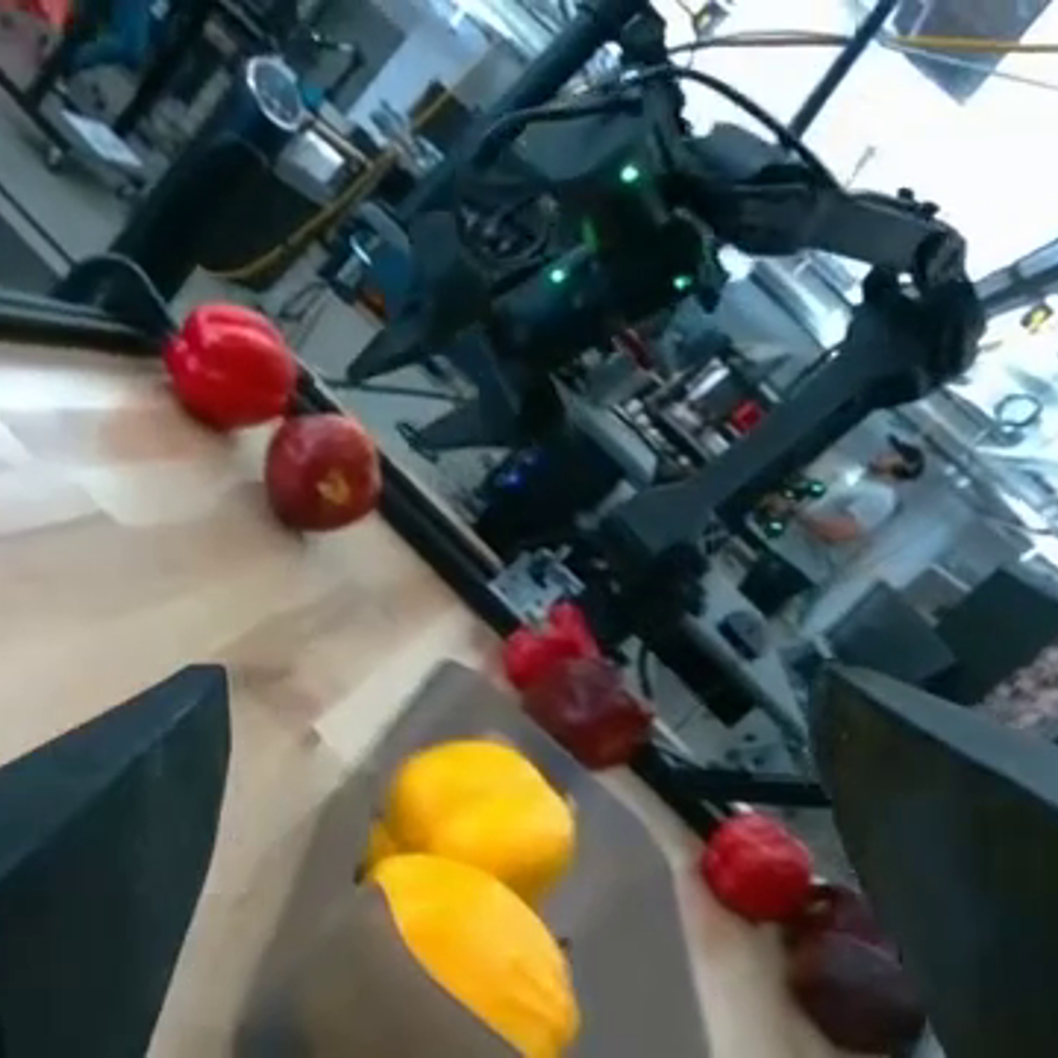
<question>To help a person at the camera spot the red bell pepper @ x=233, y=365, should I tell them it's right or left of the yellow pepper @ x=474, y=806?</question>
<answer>Left.</answer>
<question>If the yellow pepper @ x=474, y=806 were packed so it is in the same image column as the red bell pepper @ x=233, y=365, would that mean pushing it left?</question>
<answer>Yes.</answer>
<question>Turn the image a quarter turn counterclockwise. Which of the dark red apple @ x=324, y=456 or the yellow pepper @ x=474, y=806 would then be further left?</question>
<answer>The dark red apple.</answer>
